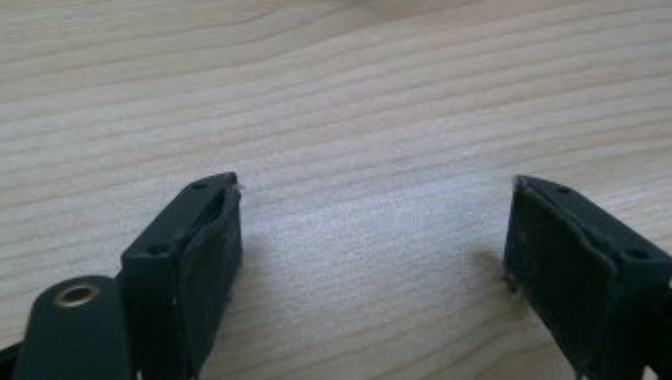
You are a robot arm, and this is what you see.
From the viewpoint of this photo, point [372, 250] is 4.3 inches away.
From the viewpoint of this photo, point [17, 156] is 4.7 inches away.
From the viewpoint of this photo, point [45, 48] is 5.4 inches away.
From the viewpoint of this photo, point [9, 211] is 4.4 inches away.
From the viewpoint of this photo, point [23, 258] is 4.2 inches away.
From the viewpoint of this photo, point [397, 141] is 4.9 inches away.
